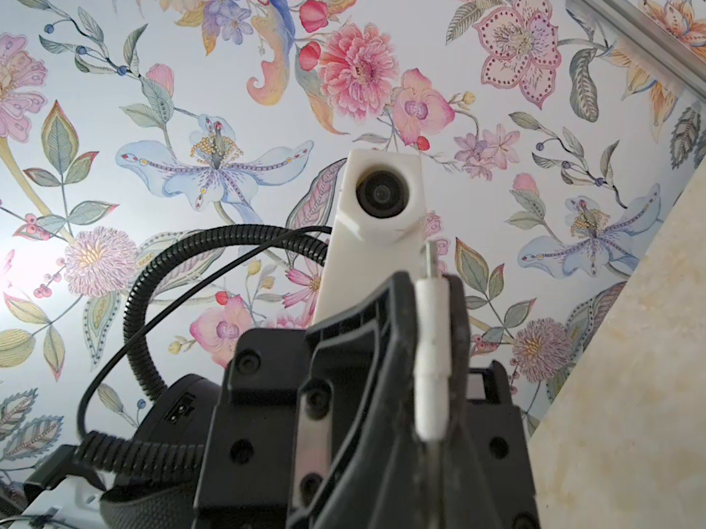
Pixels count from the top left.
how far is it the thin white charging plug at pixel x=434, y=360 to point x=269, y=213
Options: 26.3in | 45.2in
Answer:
26.3in
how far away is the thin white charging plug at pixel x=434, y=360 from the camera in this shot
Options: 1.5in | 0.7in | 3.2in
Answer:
3.2in
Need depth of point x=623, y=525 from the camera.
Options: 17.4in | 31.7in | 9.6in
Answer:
17.4in
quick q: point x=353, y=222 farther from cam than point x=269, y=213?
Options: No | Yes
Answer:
No
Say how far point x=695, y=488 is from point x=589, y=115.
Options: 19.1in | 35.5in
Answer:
19.1in
